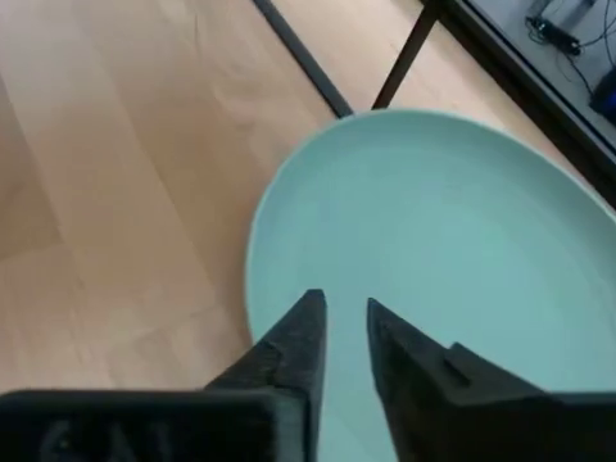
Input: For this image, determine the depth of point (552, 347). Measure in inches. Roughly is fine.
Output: 7 inches
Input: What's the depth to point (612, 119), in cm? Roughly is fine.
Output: 180 centimeters
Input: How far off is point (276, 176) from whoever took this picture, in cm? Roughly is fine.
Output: 18 centimeters
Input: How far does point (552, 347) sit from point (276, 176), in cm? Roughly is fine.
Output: 15 centimeters
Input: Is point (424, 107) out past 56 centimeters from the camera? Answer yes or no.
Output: no
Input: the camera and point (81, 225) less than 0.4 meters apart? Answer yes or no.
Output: yes
